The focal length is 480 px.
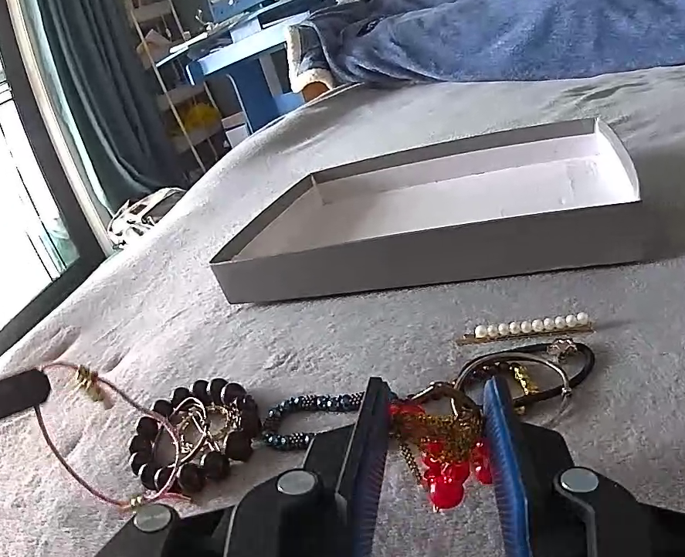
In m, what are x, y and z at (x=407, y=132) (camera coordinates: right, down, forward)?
(0.087, -0.205, 0.642)

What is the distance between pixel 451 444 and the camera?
0.391 feet

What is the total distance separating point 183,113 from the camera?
2.178 metres

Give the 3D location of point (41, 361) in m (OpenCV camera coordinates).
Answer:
(-0.309, 0.080, 0.406)

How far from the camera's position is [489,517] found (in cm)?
14.3

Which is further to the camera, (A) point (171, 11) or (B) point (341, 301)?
(A) point (171, 11)

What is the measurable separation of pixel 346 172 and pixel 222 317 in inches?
7.96

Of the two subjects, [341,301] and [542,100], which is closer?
[341,301]

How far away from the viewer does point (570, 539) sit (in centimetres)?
6.0

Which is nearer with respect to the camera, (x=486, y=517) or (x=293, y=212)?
(x=486, y=517)

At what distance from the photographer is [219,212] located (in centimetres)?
60.6

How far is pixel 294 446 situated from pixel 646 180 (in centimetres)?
31.5

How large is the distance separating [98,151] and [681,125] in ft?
6.817

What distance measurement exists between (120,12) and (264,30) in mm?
950

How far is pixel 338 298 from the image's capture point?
314 millimetres

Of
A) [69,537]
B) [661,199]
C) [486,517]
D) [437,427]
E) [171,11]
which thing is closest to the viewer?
[437,427]

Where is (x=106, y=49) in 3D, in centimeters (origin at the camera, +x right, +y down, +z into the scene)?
(-113.7, -102.7, 182.2)

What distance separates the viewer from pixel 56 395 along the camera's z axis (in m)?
0.347

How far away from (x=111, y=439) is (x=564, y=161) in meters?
0.413

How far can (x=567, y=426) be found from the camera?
0.532 ft

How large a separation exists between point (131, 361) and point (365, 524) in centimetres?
32.4

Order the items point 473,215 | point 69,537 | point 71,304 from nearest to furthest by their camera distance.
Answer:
1. point 69,537
2. point 473,215
3. point 71,304

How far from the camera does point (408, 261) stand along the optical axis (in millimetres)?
277
